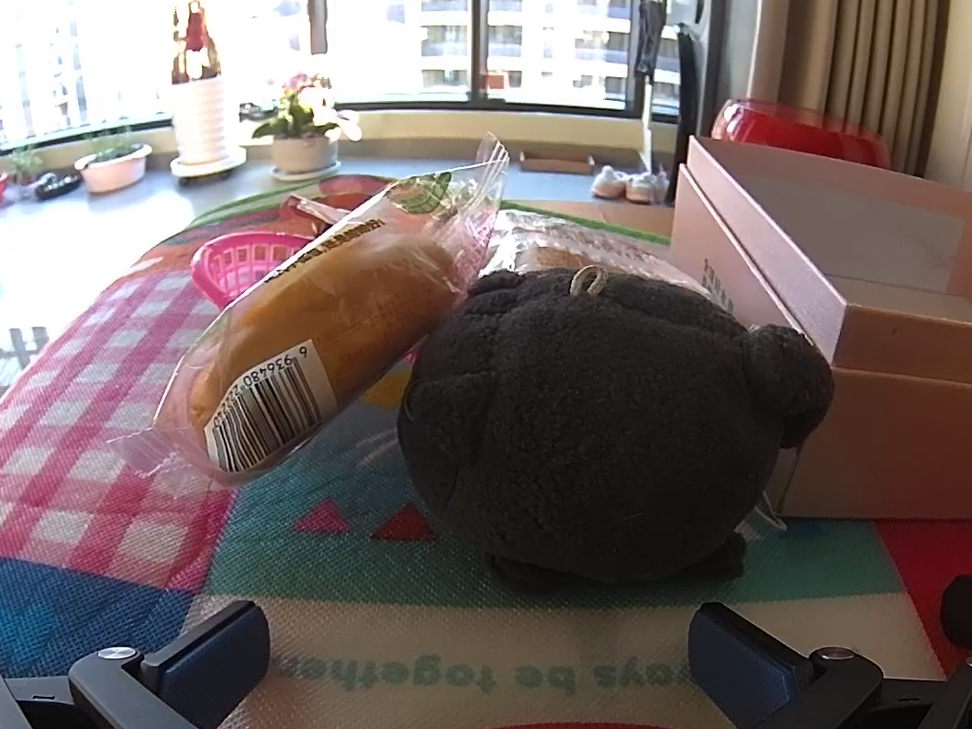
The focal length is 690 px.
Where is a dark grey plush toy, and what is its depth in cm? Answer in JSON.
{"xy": [599, 420], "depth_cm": 13.2}
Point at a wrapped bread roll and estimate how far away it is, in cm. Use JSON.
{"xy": [334, 329], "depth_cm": 14.1}
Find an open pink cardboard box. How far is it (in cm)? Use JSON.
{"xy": [957, 356], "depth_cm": 14.6}
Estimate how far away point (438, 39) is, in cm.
253.1
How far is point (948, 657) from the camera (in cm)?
13.9
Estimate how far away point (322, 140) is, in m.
2.412
